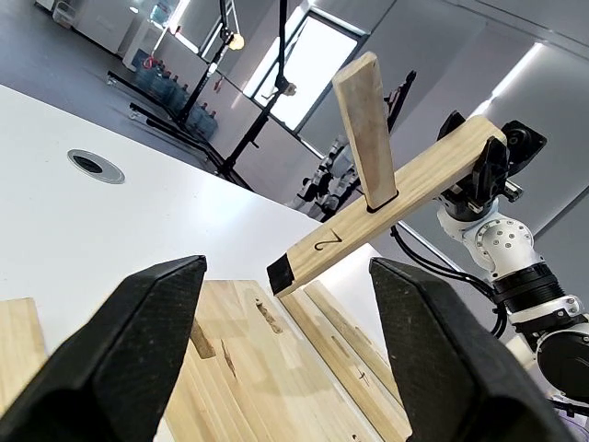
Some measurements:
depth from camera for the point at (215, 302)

It's about 24.2 centimetres away.

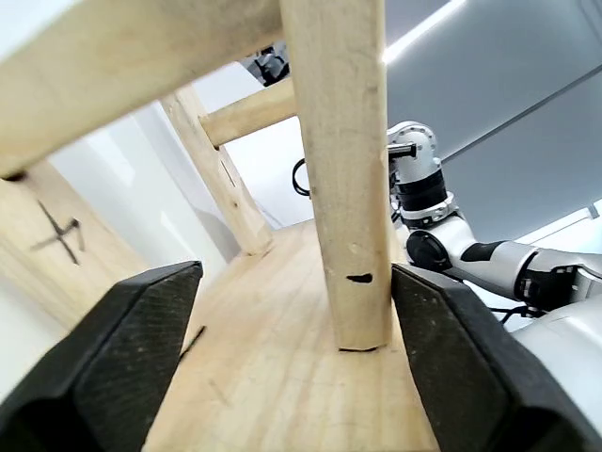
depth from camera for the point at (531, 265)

It's about 34.3 centimetres away.

